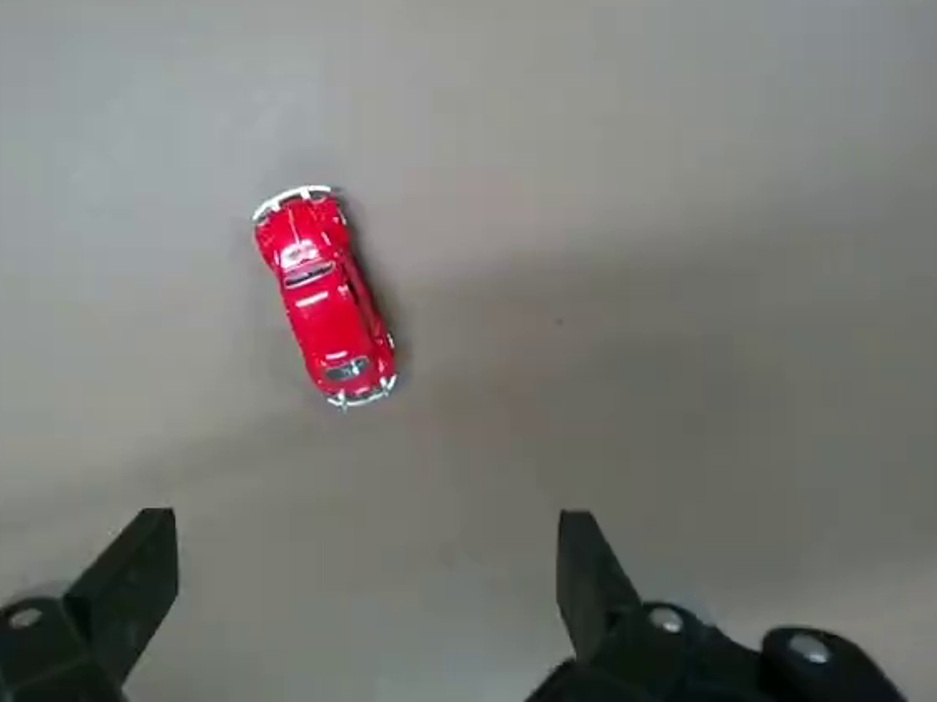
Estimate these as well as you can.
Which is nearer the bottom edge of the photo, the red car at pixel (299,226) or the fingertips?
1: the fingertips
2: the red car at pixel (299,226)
1
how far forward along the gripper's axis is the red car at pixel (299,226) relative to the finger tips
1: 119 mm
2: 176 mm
2
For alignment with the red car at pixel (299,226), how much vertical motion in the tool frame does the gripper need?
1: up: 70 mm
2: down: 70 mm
1
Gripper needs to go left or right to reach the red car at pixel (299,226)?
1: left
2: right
1
